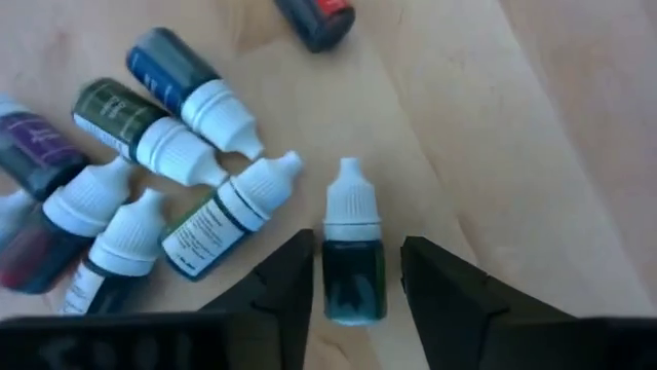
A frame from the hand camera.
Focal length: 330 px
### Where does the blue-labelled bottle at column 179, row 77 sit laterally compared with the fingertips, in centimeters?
6 centimeters left, roughly.

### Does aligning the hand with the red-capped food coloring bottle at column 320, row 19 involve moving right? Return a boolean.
False

